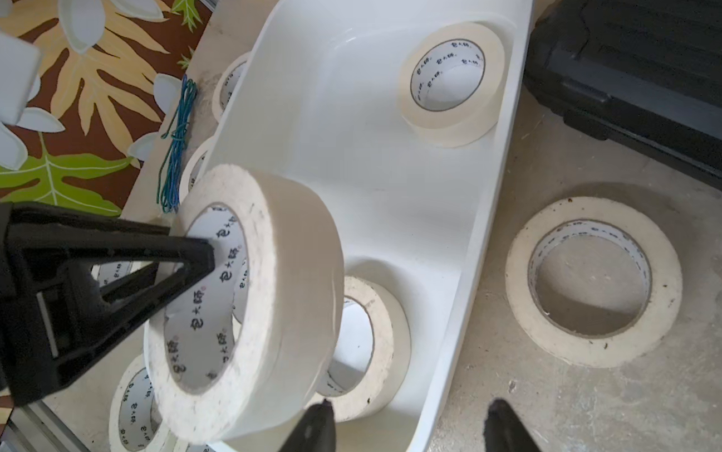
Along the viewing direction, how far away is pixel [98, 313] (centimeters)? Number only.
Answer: 19.1
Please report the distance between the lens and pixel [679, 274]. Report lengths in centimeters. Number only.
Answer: 22.7
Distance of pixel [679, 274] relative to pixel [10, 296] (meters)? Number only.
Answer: 0.347
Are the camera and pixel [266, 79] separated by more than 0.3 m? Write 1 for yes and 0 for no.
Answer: 1
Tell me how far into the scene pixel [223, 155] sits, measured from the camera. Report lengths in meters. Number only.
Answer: 0.448
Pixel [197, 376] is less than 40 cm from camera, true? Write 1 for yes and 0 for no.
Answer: 1
